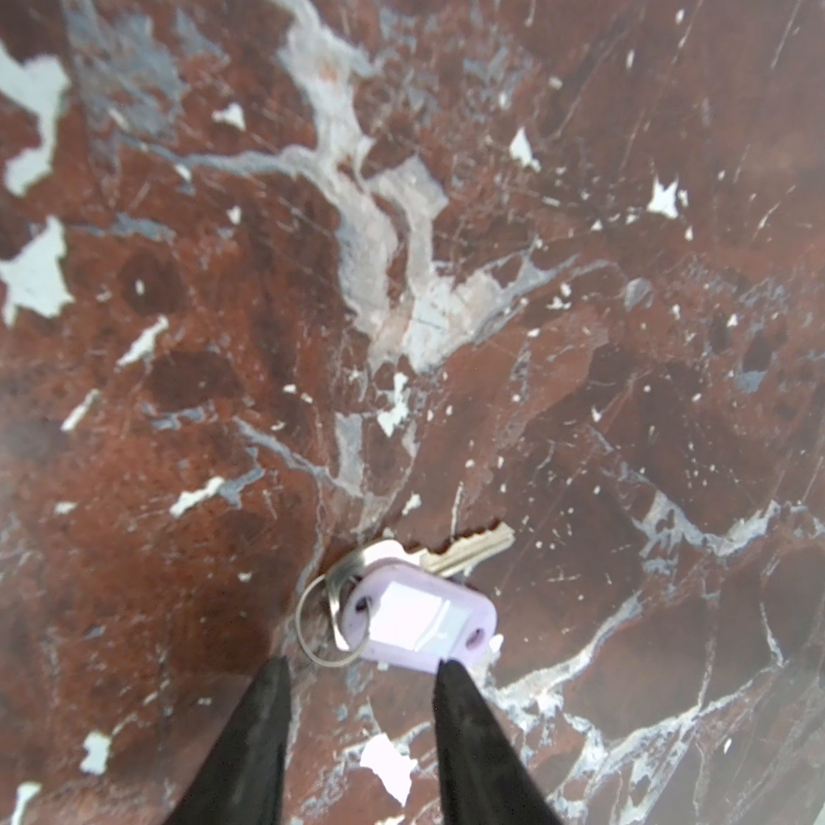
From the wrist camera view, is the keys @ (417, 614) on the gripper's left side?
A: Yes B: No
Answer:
B
